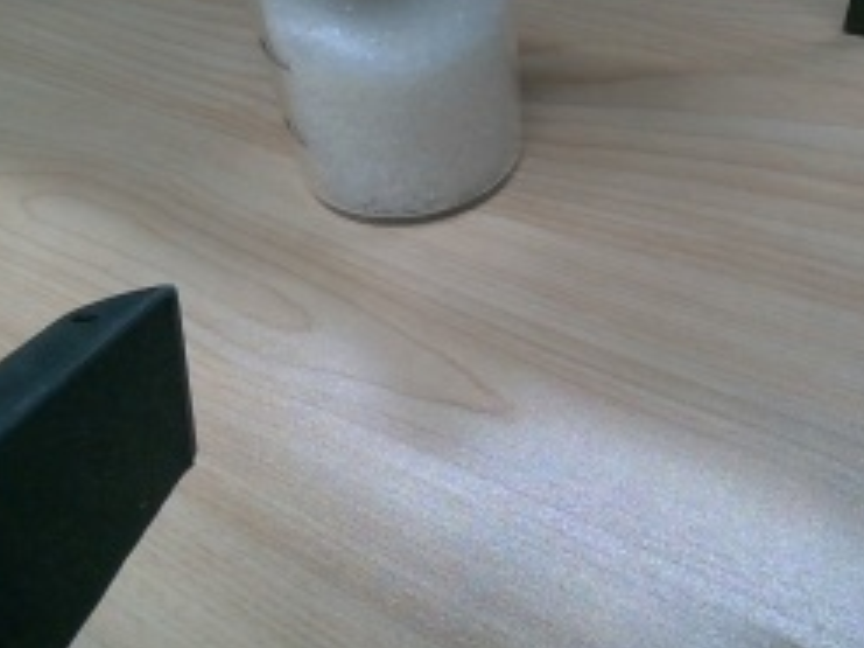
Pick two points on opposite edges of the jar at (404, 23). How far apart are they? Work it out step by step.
Physical size ~ 6.7 cm
Opposite edges: (263, 32), (507, 17)
Size in the image = sqrt((507 - 263)**2 + (32 - 17)**2) = 244 px
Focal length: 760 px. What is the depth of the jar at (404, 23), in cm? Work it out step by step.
Distance = focal length * physical size / size in the image = 760 * 6.7 / 244 = 20.9 cm
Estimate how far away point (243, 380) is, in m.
0.20
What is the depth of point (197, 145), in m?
0.28
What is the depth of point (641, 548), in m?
0.16
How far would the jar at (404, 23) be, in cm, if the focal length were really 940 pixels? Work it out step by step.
Distance = focal length * physical size / size in the image = 940 * 6.7 / 244 = 25.8 cm
